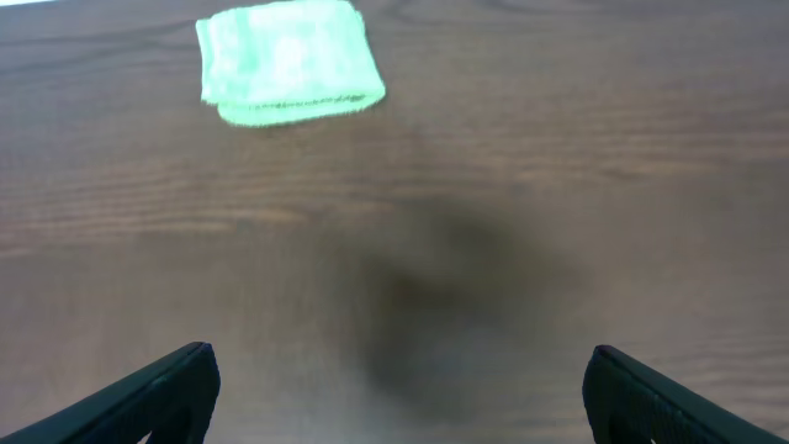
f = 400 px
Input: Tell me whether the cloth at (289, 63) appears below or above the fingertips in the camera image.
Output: Above.
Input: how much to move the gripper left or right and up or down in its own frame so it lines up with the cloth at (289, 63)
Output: Left: 9.8 cm / up: 4.2 cm.
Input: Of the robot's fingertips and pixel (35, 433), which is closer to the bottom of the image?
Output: Pixel (35, 433).
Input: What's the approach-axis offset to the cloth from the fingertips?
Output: 31.5 cm.
